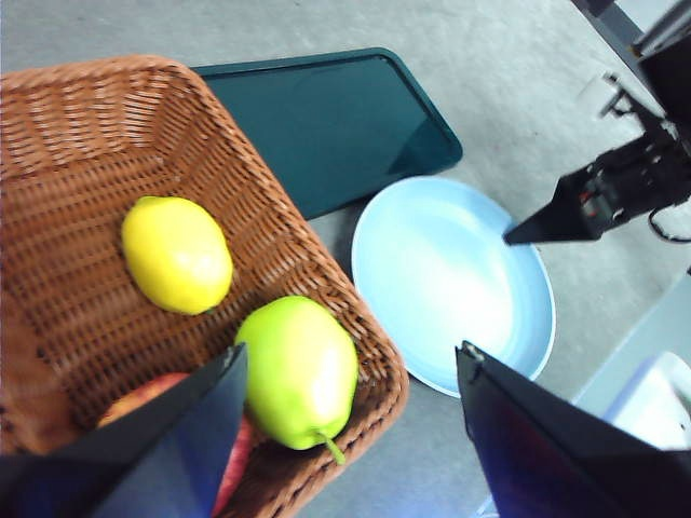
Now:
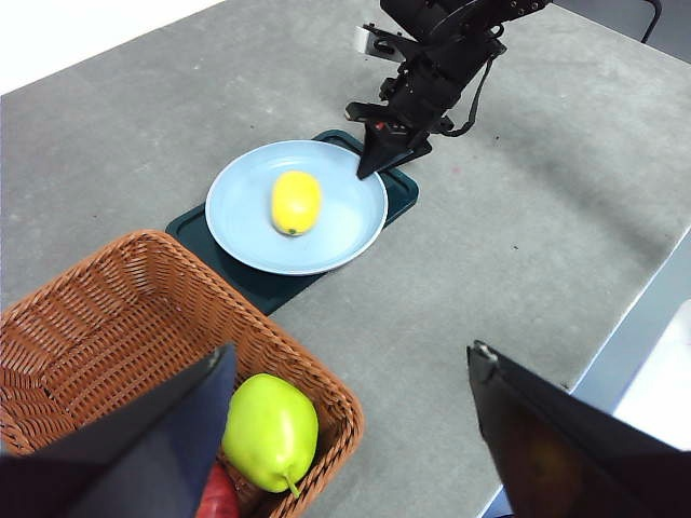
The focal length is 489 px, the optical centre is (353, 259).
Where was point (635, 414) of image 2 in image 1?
hidden
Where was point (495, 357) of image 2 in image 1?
on the gripper
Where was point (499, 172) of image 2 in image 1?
[536, 165]
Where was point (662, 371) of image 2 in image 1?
[646, 412]
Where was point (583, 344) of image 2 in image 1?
[587, 365]
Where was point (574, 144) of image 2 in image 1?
hidden
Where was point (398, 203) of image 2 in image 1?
[443, 157]
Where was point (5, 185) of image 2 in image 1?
out of view
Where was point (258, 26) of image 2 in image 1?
out of view
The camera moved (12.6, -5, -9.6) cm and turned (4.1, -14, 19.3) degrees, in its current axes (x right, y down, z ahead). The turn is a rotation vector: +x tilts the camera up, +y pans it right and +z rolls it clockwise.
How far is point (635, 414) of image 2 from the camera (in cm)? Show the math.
Same point in image 1: hidden, so can't triangulate
Depth by eye ≈ 45.0 cm
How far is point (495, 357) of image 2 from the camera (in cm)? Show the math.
Same point in image 1: it moves with the camera, so can't triangulate
Depth by eye ≈ 11.9 cm
